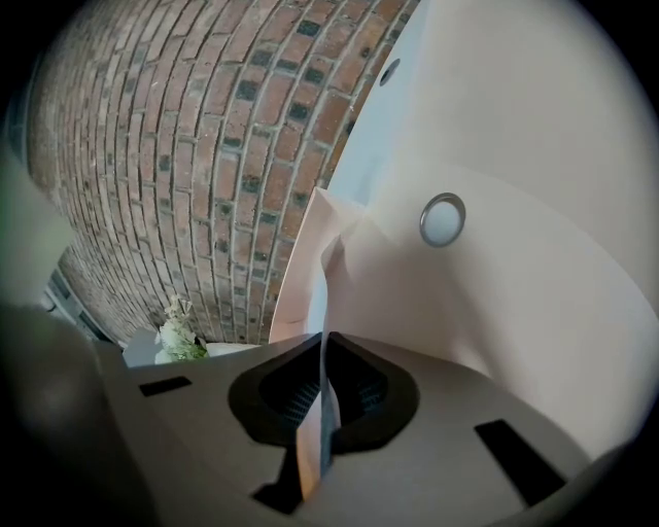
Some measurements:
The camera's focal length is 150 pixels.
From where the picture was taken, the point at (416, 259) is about 8.5 centimeters away.
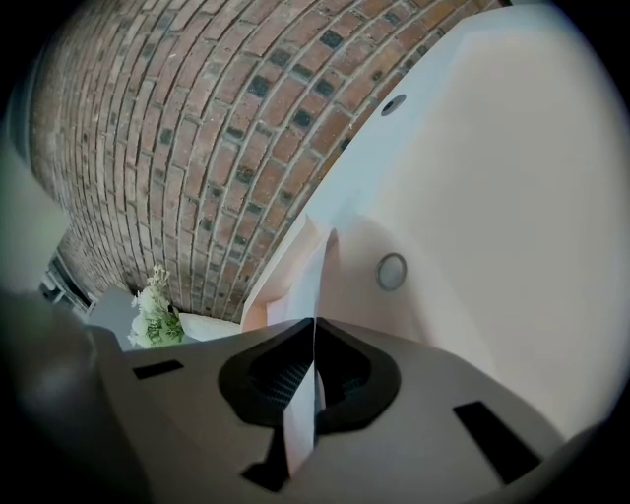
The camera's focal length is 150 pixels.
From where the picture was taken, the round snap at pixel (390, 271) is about 10.8 centimeters away.
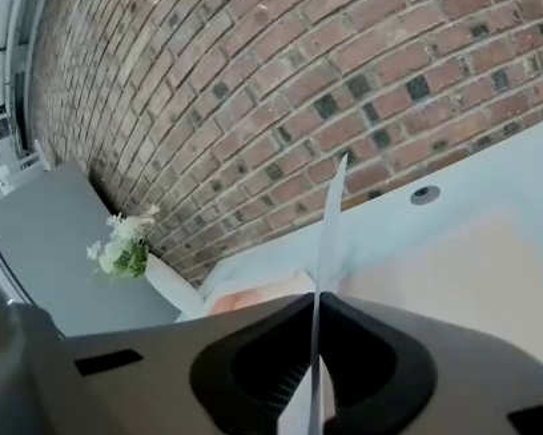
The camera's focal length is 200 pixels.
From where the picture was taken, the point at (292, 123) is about 41.1 centimeters away.
